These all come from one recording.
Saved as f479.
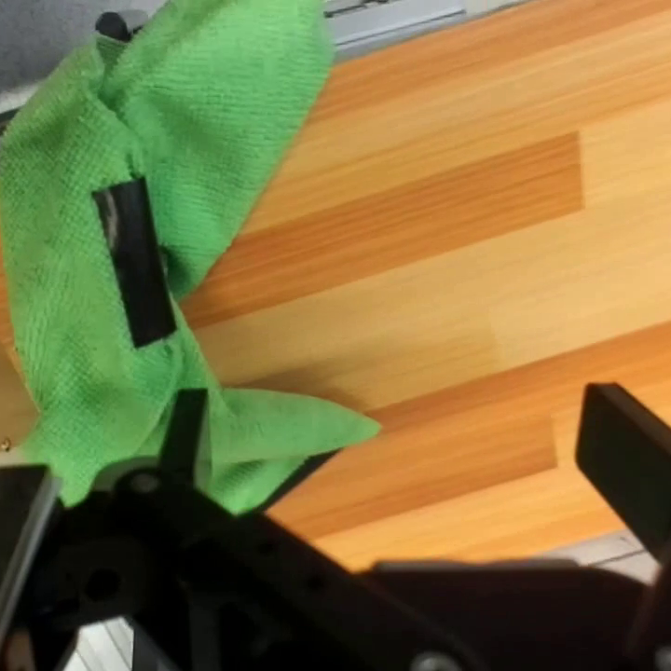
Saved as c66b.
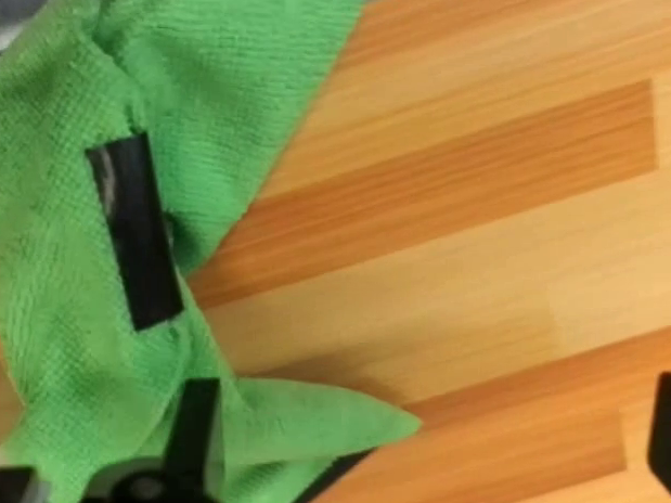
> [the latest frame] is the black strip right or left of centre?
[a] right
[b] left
[b]
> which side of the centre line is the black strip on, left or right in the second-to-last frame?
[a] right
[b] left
[b]
